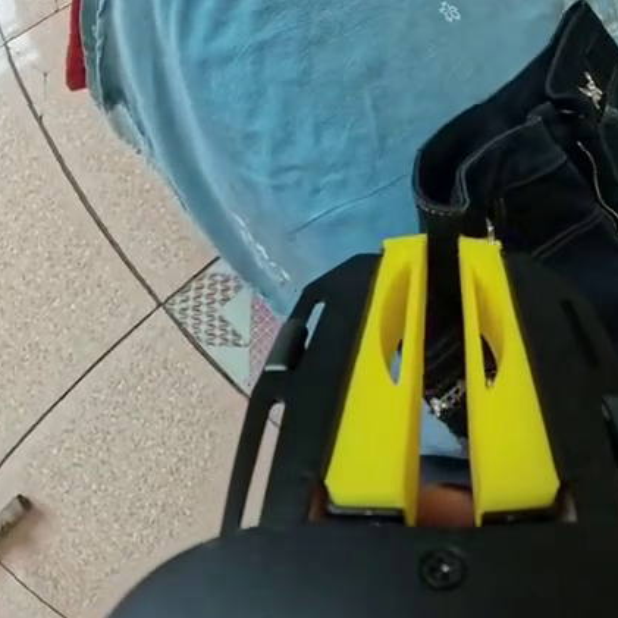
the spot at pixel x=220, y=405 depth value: 113.0 centimeters
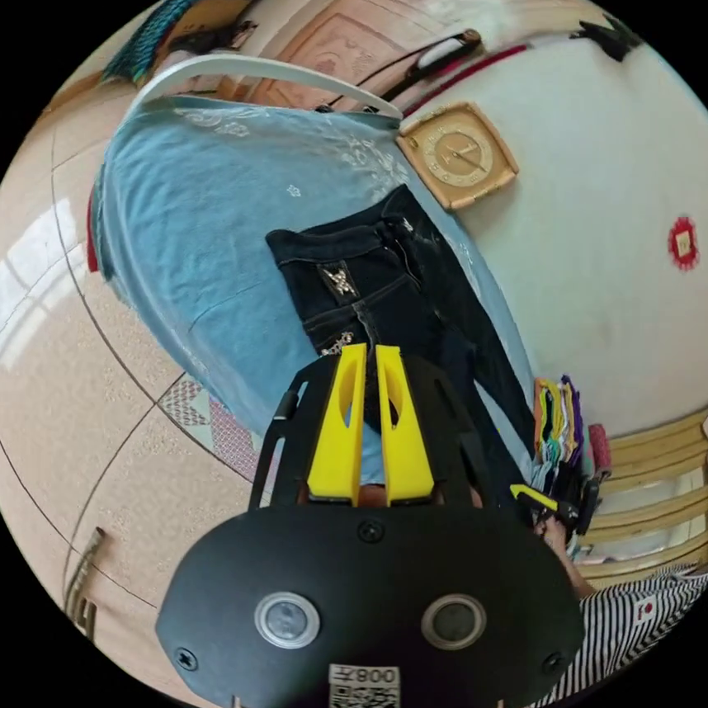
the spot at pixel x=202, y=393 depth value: 87.9 centimeters
